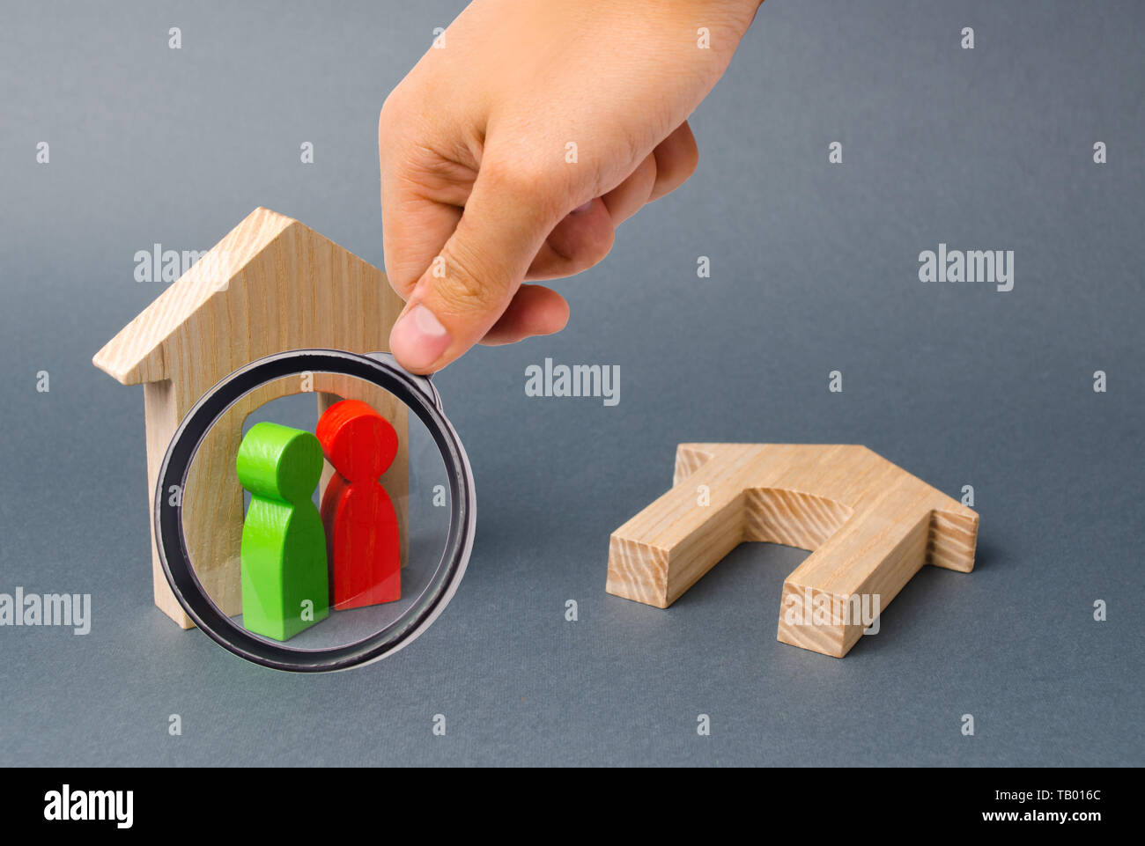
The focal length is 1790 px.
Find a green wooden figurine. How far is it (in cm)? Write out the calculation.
Position in the image: (282, 533)
Edges: (277, 425), (286, 637)
Apparent span = sqrt((286 - 277)^2 + (637 - 425)^2) = 212 px
Physical span ≈ 5.4 cm
Distance from the camera = focal length * physical span / apparent span = 1790 * 5.4 / 212 = 45.6 cm
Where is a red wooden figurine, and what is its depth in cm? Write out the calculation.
Position in the image: (358, 507)
Edges: (351, 400), (363, 606)
Apparent span = sqrt((363 - 351)^2 + (606 - 400)^2) = 206 px
Physical span ≈ 5.3 cm
Distance from the camera = focal length * physical span / apparent span = 1790 * 5.3 / 206 = 46.1 cm
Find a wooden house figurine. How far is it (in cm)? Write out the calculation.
Position in the image: (230, 335)
Edges: (158, 603), (306, 229)
Apparent span = sqrt((306 - 158)^2 + (603 - 229)^2) = 402 px
Physical span ≈ 10.8 cm
Distance from the camera = focal length * physical span / apparent span = 1790 * 10.8 / 402 = 48.1 cm
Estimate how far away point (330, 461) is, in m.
0.465
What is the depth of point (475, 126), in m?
0.413
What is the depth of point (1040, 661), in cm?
47.7
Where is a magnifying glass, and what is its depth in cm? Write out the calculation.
Position in the image: (315, 510)
Edges: (224, 644), (409, 374)
Apparent span = sqrt((409 - 224)^2 + (644 - 374)^2) = 327 px
Physical span ≈ 8.0 cm
Distance from the camera = focal length * physical span / apparent span = 1790 * 8.0 / 327 = 43.8 cm
